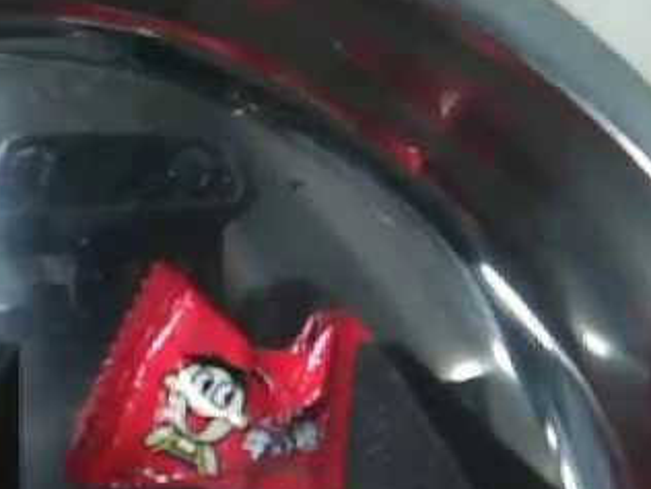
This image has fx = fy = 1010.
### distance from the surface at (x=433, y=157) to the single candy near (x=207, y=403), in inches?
About 1.9in.

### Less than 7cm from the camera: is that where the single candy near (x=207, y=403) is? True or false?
false

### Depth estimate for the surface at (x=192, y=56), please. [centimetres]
I'd estimate 14.8cm.

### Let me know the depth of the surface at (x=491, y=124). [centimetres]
It's about 13.7cm away.

